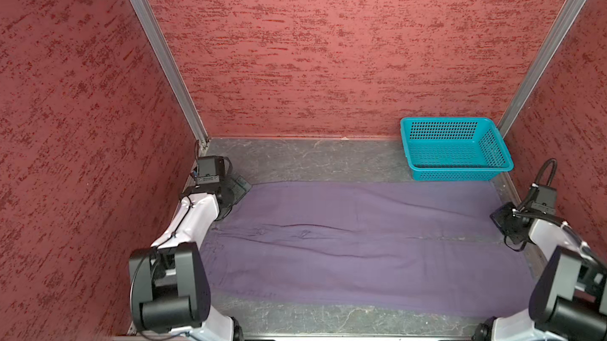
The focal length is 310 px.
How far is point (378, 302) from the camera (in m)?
0.84
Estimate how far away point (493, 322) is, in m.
0.68
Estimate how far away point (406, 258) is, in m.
0.93
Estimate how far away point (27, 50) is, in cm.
55.6
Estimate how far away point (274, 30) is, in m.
0.92
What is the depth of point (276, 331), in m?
0.79
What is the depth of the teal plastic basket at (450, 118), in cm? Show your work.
Edges: (401, 118), (498, 119)
True size ~ 37.1 cm
Size in the image = sqrt((498 - 401)**2 + (119 - 118)**2) = 97 px
Distance = focal length * true size / size in the image = 310 * 37.1 / 97 = 118.6 cm
